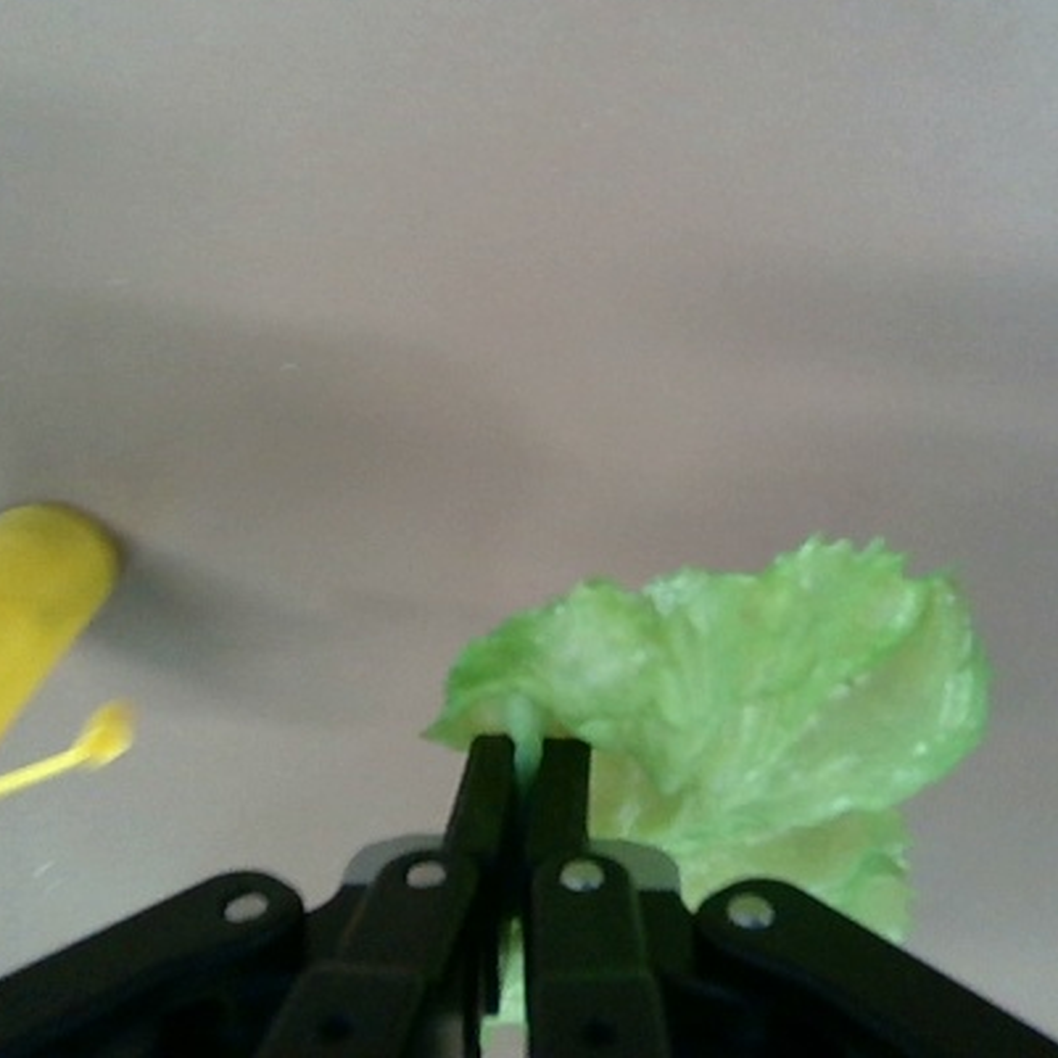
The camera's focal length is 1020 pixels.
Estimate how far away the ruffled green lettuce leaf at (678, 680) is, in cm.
15.4
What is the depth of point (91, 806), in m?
0.414
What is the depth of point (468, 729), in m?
0.151
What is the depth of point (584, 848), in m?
0.125
